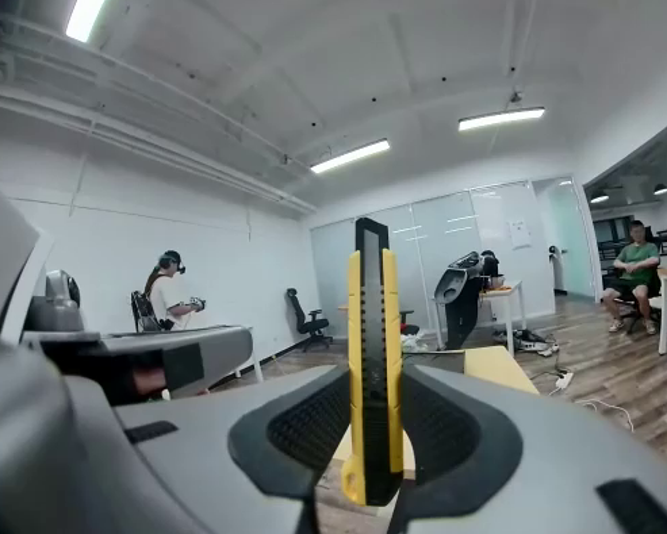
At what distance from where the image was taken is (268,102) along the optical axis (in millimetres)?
2562

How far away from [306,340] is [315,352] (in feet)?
2.368

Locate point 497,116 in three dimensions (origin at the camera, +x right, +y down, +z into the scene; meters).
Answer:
(1.925, -1.915, 1.672)

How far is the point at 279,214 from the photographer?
13.397 ft

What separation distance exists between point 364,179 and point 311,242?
68.77 inches

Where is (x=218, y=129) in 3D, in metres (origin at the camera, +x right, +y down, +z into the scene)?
(-1.658, -1.863, 2.432)

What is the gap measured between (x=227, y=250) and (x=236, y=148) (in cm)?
166.2

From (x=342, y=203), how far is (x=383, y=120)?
1.809 metres

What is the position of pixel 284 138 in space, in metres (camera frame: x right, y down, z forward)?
(-0.938, -2.268, 3.352)

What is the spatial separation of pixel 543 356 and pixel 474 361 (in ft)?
5.942

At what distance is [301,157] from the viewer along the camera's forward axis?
3.736 meters

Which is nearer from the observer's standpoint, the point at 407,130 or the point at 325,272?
the point at 407,130

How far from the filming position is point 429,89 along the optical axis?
2.246 metres

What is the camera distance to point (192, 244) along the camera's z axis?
2.626 metres

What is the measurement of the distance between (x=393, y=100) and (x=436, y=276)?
9.731 feet

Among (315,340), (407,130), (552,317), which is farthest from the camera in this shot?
(315,340)

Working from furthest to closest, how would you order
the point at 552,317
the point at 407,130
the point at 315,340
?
1. the point at 315,340
2. the point at 407,130
3. the point at 552,317

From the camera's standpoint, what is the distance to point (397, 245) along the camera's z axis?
3551 millimetres

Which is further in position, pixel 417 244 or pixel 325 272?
pixel 325 272

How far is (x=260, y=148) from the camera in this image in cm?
298.9

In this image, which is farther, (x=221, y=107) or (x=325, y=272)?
(x=325, y=272)

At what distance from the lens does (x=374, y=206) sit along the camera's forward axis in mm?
3818

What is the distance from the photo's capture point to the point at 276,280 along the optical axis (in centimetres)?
378.4
